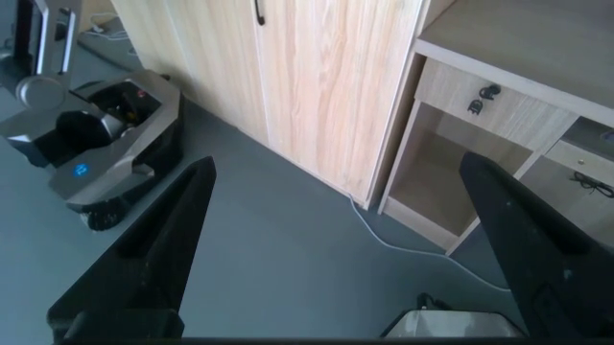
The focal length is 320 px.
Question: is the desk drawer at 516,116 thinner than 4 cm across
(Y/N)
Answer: N.

